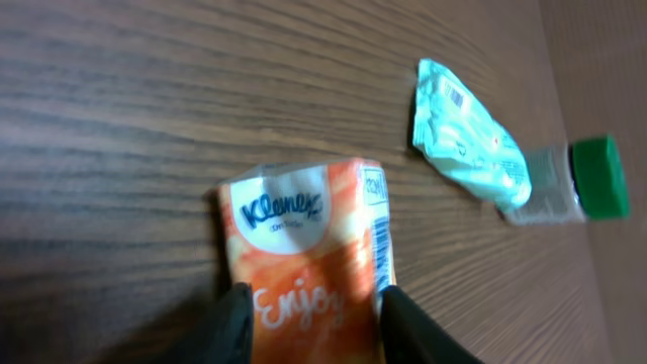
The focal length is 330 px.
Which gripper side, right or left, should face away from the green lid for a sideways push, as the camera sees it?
left

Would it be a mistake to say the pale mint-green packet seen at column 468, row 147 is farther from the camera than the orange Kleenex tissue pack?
no

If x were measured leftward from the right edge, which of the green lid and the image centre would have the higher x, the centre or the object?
the centre

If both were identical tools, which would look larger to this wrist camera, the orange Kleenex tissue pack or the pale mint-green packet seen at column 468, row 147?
the orange Kleenex tissue pack

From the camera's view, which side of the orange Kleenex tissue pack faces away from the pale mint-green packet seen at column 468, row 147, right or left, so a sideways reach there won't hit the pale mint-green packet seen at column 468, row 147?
left

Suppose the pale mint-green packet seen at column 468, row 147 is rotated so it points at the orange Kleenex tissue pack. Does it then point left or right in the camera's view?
left

